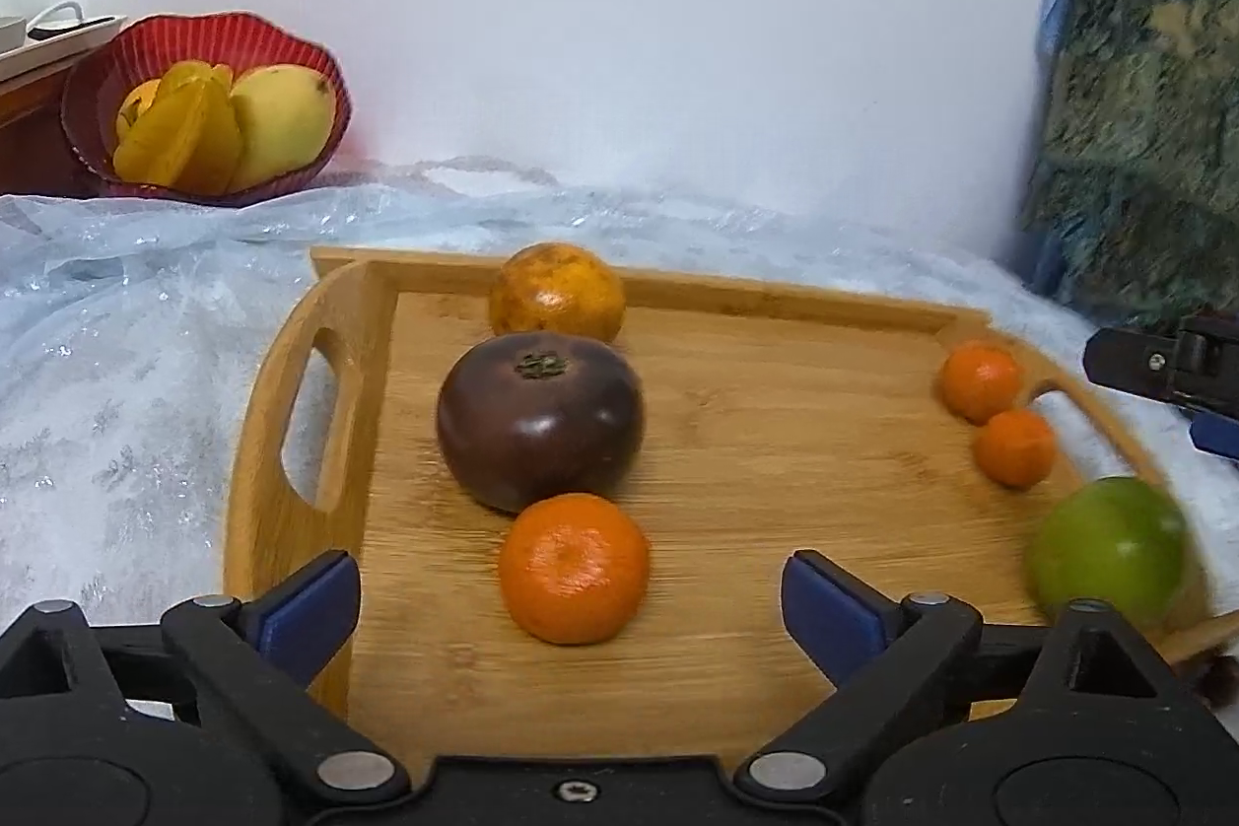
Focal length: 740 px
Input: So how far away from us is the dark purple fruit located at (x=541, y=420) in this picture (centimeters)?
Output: approx. 21.5 cm
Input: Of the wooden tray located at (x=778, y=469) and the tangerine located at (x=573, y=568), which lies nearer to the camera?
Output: the tangerine
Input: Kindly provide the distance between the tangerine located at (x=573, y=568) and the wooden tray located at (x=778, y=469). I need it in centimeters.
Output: approx. 12.2 cm
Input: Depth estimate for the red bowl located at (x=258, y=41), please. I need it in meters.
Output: approx. 0.522 m
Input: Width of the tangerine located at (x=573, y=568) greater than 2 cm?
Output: yes
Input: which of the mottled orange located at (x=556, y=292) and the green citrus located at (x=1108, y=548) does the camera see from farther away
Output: the mottled orange
